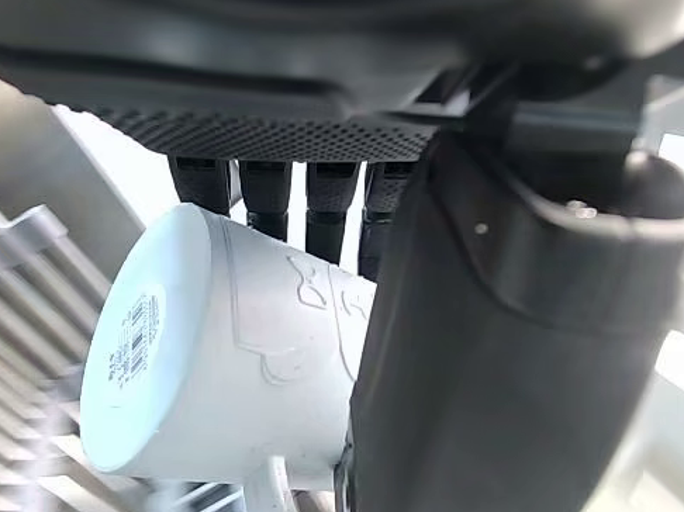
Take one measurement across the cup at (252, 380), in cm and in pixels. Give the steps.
Physical size: about 5.7 cm
Opposite edges: (208, 481), (308, 254)
Apparent size = sqrt((308 - 208)^2 + (481 - 254)^2) = 248 px
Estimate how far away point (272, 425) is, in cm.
9.1
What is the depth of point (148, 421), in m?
0.08
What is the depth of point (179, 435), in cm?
8.4
